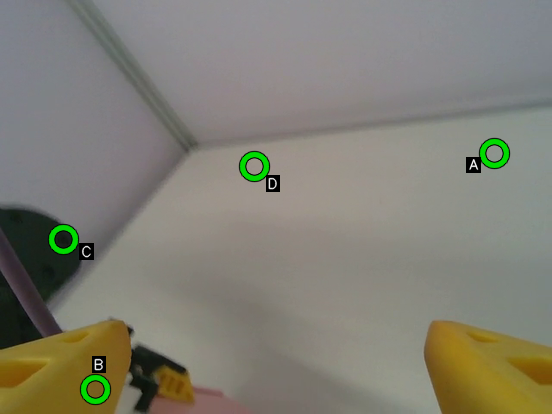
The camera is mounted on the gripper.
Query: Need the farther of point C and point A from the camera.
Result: point A
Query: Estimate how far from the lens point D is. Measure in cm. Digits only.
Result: 69.7
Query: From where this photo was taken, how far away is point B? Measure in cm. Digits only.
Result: 7.7
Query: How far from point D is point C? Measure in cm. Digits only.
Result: 50.0
